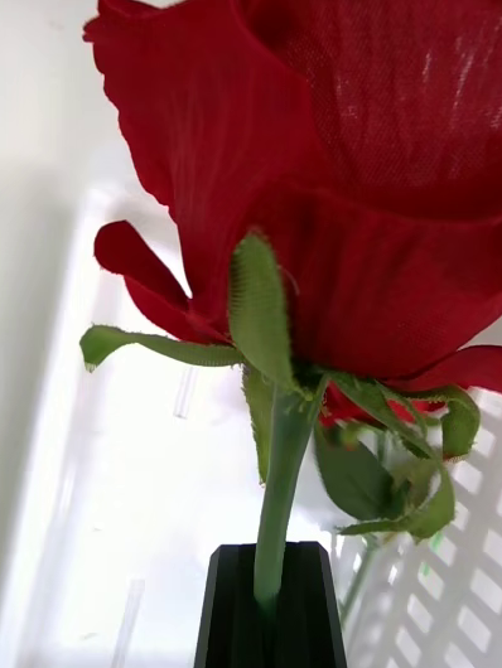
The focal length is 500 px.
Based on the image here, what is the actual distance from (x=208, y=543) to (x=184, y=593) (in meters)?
0.035

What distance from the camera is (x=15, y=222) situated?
24.4 centimetres

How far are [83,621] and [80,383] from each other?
0.147 m

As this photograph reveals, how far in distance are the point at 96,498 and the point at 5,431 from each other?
0.203ft

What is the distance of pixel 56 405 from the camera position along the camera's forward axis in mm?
268

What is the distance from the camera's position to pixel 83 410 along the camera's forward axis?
10.66 inches

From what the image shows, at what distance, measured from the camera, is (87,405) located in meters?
0.271

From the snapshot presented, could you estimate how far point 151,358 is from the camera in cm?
27.2

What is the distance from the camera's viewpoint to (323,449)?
29.3cm

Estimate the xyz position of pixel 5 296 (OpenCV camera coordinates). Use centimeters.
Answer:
(-12.4, -1.9, 25.1)

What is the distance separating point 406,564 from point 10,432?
267 millimetres

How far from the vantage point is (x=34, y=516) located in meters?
0.281

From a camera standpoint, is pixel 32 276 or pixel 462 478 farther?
pixel 462 478

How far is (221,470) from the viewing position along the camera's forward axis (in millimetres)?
294

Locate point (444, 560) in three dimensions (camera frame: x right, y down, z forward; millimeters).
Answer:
(124, 145, 319)

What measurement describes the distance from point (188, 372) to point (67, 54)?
0.559ft

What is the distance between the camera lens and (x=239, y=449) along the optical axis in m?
0.294

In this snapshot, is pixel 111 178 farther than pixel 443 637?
No

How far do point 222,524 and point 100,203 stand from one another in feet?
0.650

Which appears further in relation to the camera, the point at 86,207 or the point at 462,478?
the point at 462,478

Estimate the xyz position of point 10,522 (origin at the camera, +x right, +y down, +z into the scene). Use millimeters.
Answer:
(-133, 104, 280)
